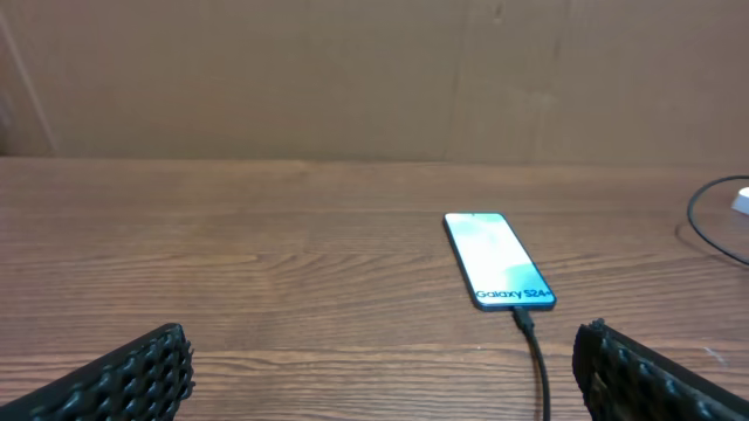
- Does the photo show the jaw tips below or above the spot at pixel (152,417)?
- In the photo, the jaw tips are above the spot at pixel (152,417).
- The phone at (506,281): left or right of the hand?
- I'm going with right.
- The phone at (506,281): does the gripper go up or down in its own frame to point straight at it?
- Shift down.
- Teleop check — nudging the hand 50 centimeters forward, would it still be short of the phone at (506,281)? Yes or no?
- no
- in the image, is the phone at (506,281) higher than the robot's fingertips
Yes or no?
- Yes.
